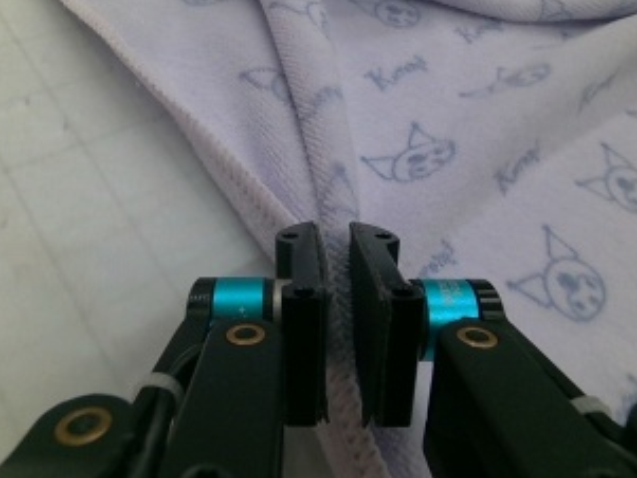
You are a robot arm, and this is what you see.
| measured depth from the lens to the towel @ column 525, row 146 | 6.4 inches |
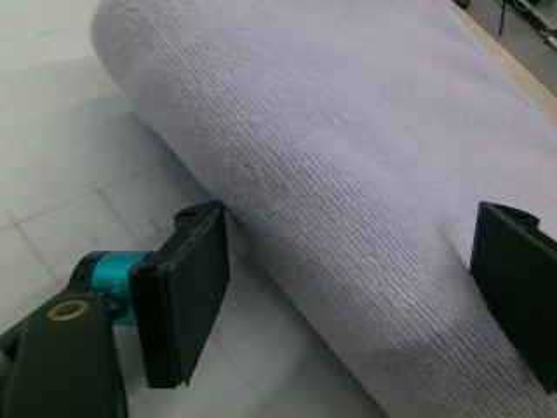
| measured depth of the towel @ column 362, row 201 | 3.2 inches |
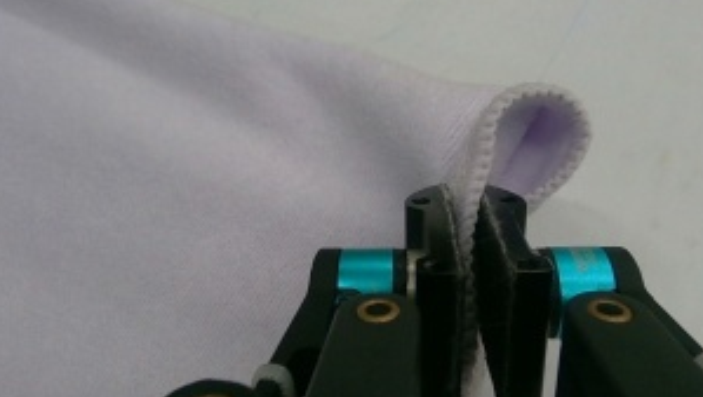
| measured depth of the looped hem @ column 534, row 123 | 5.2 inches |
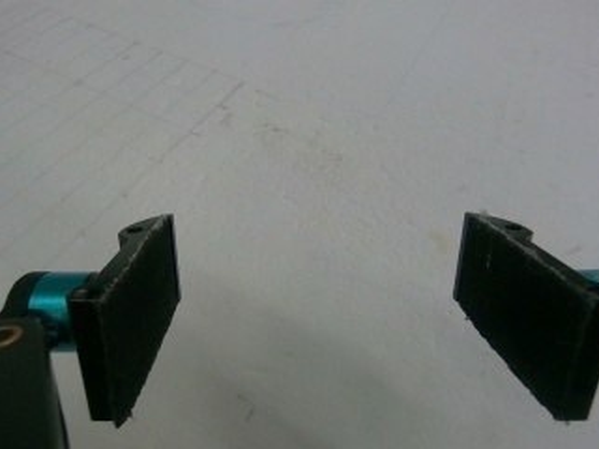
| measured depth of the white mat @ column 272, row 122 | 8.1 inches |
